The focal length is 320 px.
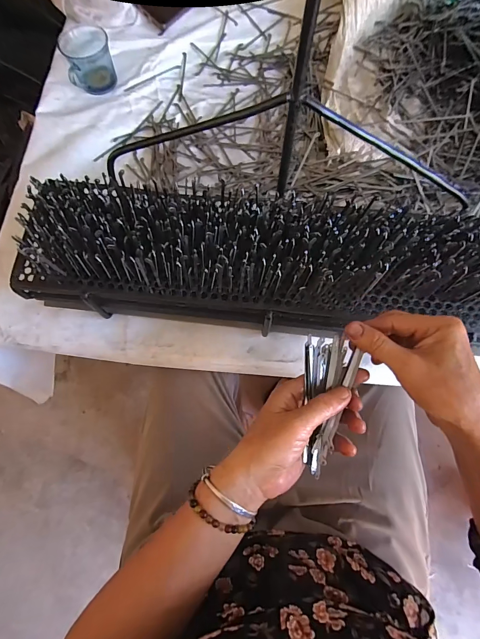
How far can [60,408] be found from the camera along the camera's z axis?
1.017m

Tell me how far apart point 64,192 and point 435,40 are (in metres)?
0.655

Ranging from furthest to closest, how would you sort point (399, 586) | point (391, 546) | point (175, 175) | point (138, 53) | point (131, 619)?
point (138, 53) > point (175, 175) > point (391, 546) > point (399, 586) > point (131, 619)

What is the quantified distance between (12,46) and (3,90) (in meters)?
0.142

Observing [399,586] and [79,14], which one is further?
[79,14]

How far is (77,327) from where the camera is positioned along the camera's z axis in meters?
0.431

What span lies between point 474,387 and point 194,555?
0.857 feet

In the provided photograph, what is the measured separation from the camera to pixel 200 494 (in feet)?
0.883

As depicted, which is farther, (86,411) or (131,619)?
(86,411)

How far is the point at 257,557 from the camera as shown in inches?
12.76

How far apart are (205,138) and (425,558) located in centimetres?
68.4

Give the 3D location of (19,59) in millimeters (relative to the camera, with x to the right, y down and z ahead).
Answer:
(-611, -723, 888)

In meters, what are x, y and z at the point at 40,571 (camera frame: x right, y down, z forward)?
(-0.535, 0.679, 0.860)

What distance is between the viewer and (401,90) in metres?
0.535

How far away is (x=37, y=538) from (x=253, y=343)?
3.027ft

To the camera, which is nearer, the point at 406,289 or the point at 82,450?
the point at 406,289

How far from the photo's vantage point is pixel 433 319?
264mm

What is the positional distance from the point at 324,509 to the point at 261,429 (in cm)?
22.5

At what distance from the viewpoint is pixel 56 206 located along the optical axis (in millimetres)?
346

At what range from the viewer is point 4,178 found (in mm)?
504

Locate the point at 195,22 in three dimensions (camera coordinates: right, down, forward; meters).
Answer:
(-0.085, -0.561, 0.605)

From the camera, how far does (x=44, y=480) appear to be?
3.057 ft

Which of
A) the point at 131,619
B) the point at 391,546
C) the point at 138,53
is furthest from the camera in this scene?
the point at 138,53
